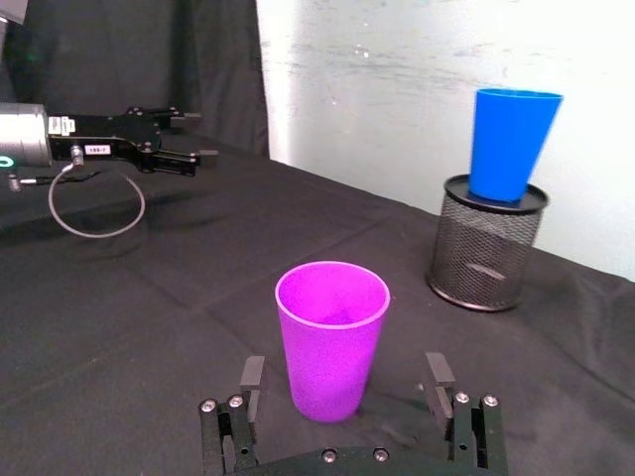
The real-world distance between pixel column 543, row 254 and pixel column 434, row 305 is approximately 182 mm.
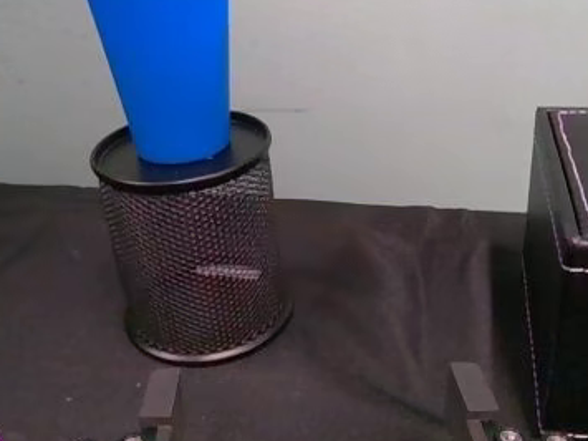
The real-world distance between pixel column 229, row 198 and pixel column 245, row 339 is approximately 77 mm.
